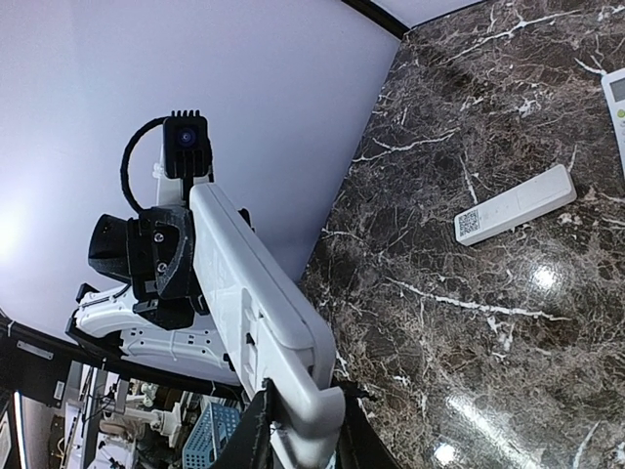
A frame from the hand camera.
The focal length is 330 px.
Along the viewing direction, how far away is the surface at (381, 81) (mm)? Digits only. 734
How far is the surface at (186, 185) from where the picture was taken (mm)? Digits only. 254
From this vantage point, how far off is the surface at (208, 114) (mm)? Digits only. 629
